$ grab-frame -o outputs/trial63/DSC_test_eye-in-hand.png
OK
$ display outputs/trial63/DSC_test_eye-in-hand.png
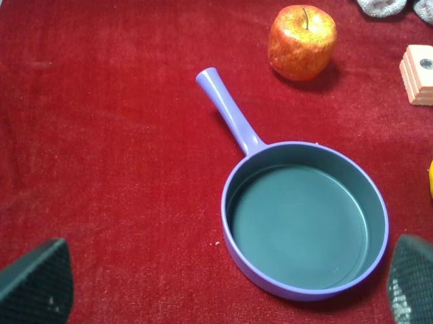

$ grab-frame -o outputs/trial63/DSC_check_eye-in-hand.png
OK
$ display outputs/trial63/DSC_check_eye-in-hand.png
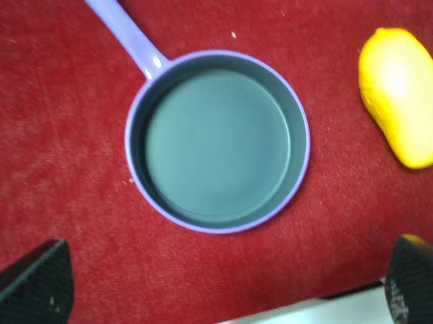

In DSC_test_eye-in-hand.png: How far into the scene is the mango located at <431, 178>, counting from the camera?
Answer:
Approximately 418 mm
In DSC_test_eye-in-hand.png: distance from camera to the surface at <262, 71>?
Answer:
Approximately 499 mm
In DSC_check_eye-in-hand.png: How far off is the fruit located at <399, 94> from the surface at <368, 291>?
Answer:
Approximately 174 mm
